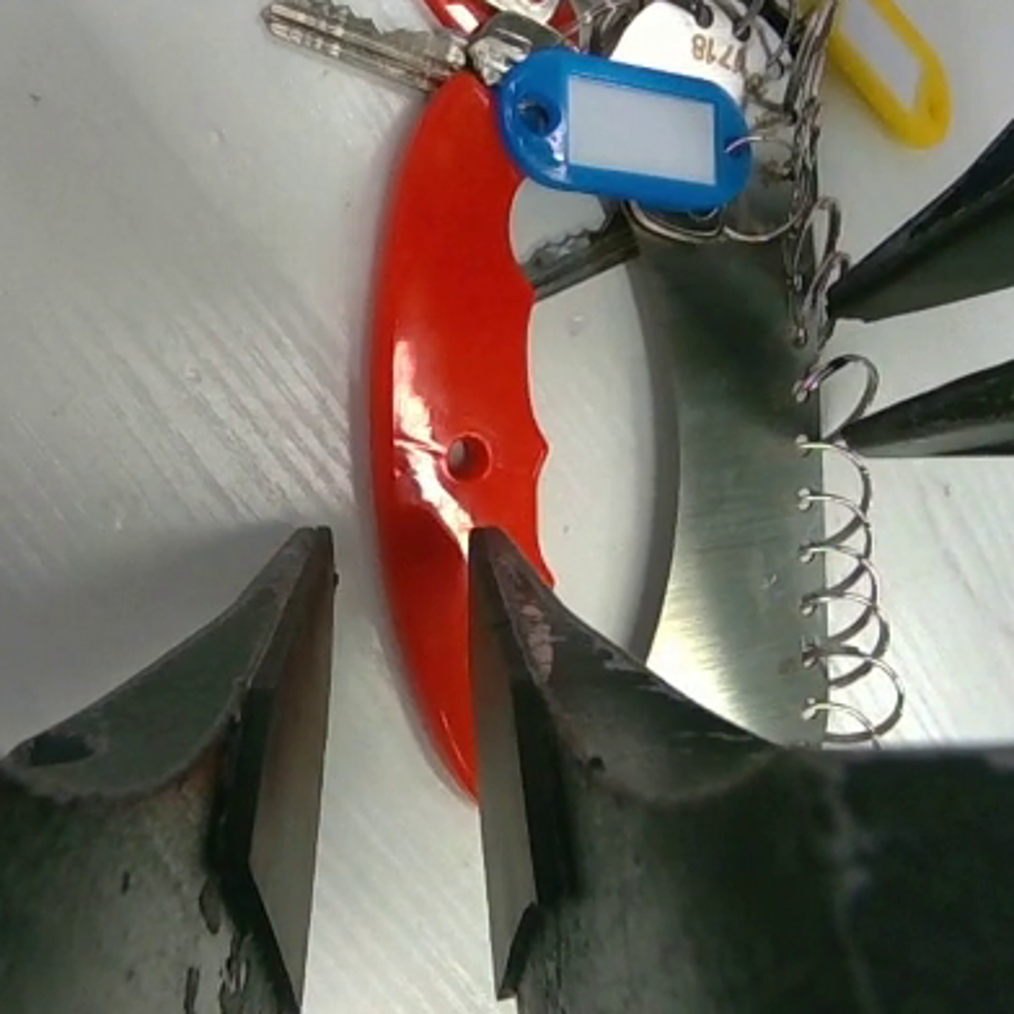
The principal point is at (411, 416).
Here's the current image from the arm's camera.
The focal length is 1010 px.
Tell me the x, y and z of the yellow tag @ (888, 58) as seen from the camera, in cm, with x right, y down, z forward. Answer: 9.7, -7.3, 20.4
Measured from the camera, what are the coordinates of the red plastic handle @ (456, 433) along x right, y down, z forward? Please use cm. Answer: 0.7, 0.3, 15.6
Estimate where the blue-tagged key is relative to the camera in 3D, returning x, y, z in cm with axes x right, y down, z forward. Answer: 2.8, -4.6, 15.8
